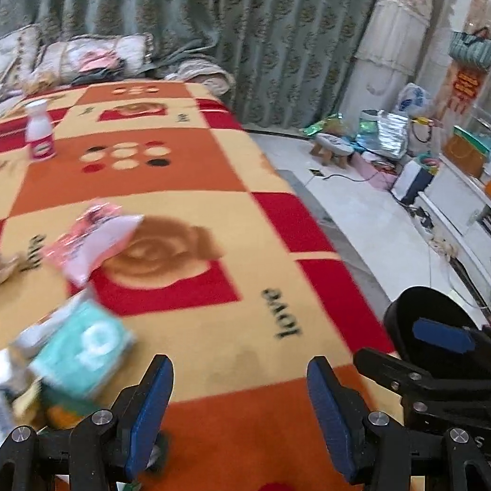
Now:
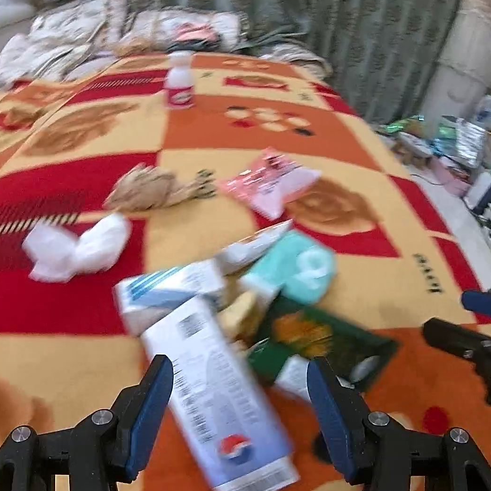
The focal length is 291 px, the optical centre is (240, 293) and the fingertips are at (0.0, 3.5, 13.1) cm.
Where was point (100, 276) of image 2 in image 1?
out of view
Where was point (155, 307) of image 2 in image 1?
out of view
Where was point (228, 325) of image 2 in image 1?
[17, 415]
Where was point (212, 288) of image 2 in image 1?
[1, 380]
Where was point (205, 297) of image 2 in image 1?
out of view
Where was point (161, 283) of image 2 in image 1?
out of view
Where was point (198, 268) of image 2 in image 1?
out of view
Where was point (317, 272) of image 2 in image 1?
[101, 349]
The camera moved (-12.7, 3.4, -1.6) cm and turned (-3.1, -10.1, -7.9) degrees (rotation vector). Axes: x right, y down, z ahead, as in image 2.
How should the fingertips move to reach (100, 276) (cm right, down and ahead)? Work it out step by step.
Match in image 1: out of view, so can't triangulate
Depth ≈ 21.7 cm
Right of the camera ≈ -11.3 cm
Down from the camera ≈ -1.4 cm
Offset = (right, down, depth) − fingertips = (-11.3, -1.4, 21.7) − (0.0, 3.5, 13.1) = (-11.3, -4.9, 8.6) cm
Between the fingers? no
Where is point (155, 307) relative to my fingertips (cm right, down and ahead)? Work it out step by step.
Match in image 1: out of view, so can't triangulate
Depth ≈ 17.9 cm
Right of the camera ≈ -5.4 cm
Down from the camera ≈ 0.9 cm
Offset = (right, down, depth) − fingertips = (-5.4, 0.9, 17.9) − (0.0, 3.5, 13.1) = (-5.4, -2.6, 4.8) cm
Between the fingers? no
